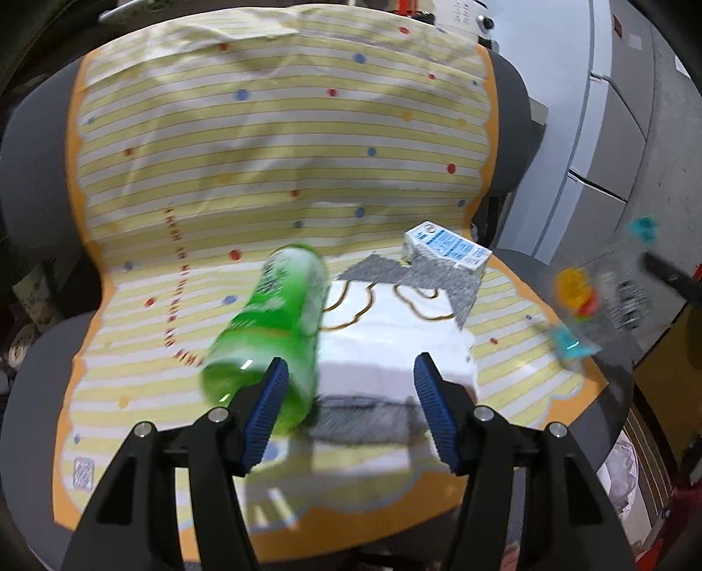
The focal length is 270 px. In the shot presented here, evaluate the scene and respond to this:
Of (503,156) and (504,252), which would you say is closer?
(503,156)

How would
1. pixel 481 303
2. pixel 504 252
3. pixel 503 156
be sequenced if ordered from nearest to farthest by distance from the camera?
pixel 481 303 < pixel 503 156 < pixel 504 252

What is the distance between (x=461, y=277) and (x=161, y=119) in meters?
0.38

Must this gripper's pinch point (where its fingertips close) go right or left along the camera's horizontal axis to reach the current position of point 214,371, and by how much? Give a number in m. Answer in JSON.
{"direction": "left", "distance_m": 0.070}

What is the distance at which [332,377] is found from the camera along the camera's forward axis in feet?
0.58

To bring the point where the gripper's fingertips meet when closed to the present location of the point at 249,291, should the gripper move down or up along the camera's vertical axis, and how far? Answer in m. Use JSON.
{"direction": "up", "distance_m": 0.040}

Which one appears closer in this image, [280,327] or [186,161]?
[280,327]

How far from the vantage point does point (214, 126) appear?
0.707 feet

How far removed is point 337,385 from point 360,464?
5.6 cm

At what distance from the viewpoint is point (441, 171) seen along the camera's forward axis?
0.32 metres

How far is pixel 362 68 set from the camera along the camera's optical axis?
223 millimetres

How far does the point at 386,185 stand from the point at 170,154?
259 millimetres

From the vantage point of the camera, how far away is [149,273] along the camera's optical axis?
0.29m

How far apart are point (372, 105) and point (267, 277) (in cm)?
22.4

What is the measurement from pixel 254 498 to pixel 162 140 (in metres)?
0.33

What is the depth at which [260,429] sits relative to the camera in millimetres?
78

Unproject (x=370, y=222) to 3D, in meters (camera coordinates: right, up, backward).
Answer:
(0.027, 0.097, -0.348)

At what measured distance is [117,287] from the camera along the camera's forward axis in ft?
0.89

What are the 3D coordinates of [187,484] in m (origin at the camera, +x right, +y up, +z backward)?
(-0.110, -0.127, -0.124)

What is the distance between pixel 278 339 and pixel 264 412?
0.198 feet

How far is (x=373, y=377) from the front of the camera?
0.18 metres

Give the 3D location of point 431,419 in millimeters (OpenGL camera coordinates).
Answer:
(30, -45, -90)

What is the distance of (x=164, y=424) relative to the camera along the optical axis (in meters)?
0.15

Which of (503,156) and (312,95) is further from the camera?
(503,156)

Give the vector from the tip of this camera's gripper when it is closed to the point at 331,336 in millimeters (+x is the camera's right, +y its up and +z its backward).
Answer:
(-15, 4, -77)

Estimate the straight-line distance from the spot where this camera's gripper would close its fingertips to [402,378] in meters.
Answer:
0.06

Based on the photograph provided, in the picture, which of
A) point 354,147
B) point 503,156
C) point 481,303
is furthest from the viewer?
point 503,156
